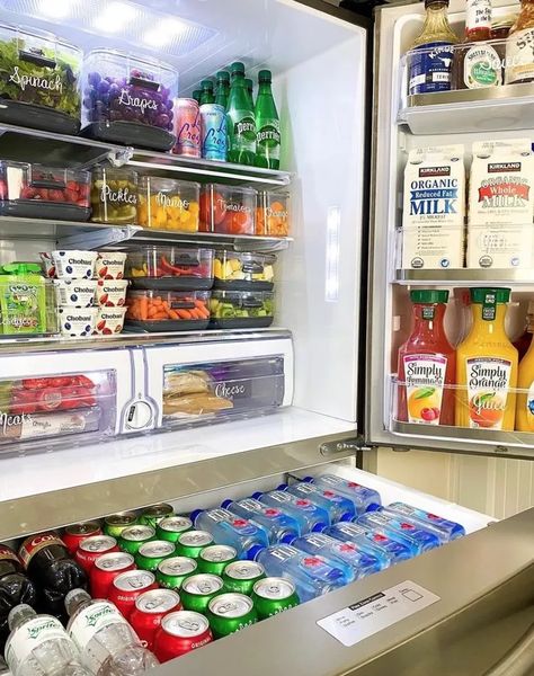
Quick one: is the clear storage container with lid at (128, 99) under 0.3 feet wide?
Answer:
Nope.
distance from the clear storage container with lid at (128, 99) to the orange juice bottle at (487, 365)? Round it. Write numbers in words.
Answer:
Three feet.
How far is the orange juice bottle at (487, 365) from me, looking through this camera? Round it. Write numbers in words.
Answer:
Six feet.
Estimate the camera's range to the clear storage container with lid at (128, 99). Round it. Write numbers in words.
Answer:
Six feet.
